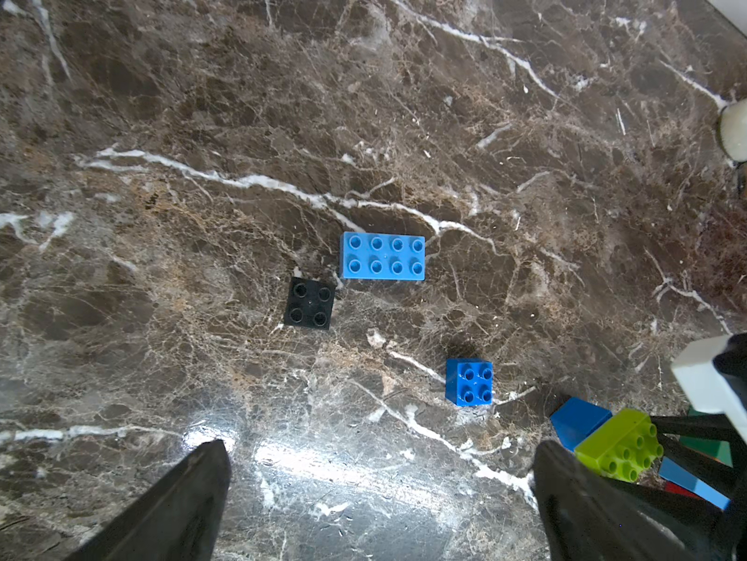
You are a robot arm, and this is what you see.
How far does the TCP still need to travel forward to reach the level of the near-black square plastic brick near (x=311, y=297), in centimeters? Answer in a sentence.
Moving straight along its axis, the tool tip reaches the level of the near-black square plastic brick near (x=311, y=297) after 12.8 cm.
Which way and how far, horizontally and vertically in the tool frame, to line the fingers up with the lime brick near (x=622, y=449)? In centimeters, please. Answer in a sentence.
Aligning the claw with the lime brick near (x=622, y=449) in the gripper's frame takes 18.2 cm right and 12.0 cm down.
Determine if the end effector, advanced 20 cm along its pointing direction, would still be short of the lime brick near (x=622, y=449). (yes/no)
no
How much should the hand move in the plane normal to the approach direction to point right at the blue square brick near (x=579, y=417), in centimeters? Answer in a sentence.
The sideways and vertical offset from the gripper's axis to the blue square brick near (x=579, y=417) is 17.7 cm right and 13.6 cm down.
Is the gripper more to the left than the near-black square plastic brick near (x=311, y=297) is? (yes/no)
no
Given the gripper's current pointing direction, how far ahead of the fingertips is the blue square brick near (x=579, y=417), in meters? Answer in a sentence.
The remaining forward travel before the fingers are even with the blue square brick near (x=579, y=417) is 0.131 m.
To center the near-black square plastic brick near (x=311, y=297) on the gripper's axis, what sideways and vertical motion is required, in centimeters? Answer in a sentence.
The sideways and vertical offset from the gripper's axis to the near-black square plastic brick near (x=311, y=297) is 4.5 cm left and 2.1 cm down.
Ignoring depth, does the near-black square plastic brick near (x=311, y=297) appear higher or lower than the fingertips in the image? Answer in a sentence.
In the image, the near-black square plastic brick near (x=311, y=297) appears higher than the fingertips.
